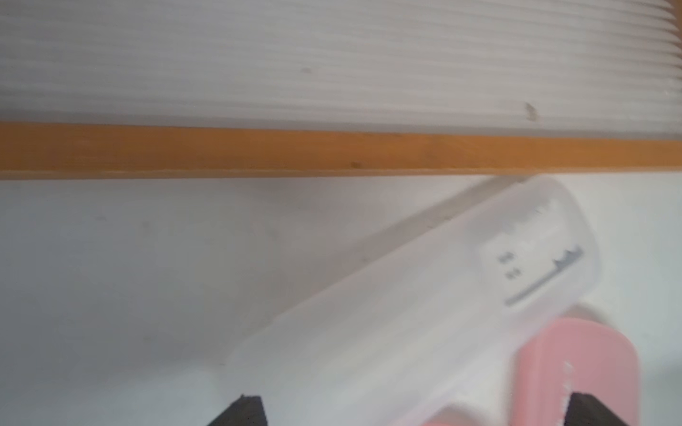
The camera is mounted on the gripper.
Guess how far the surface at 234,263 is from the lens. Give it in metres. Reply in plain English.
Measured from the camera, the surface at 234,263 is 0.171 metres away.
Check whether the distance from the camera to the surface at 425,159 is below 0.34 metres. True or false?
True
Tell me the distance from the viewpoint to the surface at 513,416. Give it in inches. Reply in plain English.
The surface at 513,416 is at a depth of 6.4 inches.
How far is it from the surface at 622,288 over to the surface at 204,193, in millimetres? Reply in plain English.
The distance separating the surface at 622,288 and the surface at 204,193 is roughly 263 millimetres.
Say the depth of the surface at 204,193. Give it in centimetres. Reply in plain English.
In camera coordinates, the surface at 204,193 has a depth of 17.6 centimetres.
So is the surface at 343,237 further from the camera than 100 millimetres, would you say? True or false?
True
